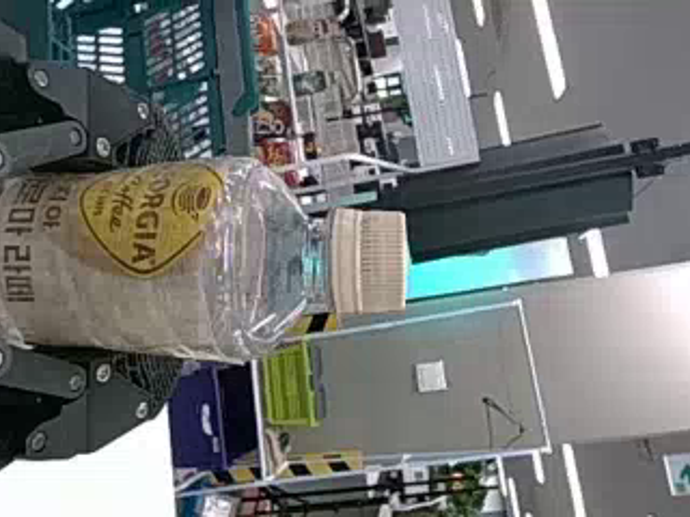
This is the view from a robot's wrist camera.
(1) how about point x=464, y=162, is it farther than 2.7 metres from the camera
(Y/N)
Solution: N
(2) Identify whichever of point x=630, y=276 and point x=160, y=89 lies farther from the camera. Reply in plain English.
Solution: From the camera's viewpoint, the farther of point x=630, y=276 and point x=160, y=89 is point x=630, y=276.
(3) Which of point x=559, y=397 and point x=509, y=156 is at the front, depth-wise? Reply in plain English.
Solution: Of point x=559, y=397 and point x=509, y=156, the shallower in depth is point x=509, y=156.
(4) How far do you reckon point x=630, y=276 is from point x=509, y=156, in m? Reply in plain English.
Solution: Going straight from point x=630, y=276 to point x=509, y=156 covers 0.97 metres.
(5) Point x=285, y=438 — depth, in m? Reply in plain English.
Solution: Point x=285, y=438 appears at a camera distance of 2.04 metres.
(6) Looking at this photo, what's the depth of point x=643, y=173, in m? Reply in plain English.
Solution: Point x=643, y=173 has a depth from the camera of 1.37 metres.
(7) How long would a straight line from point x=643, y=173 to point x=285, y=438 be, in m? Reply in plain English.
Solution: The distance separating point x=643, y=173 and point x=285, y=438 is roughly 1.68 metres.
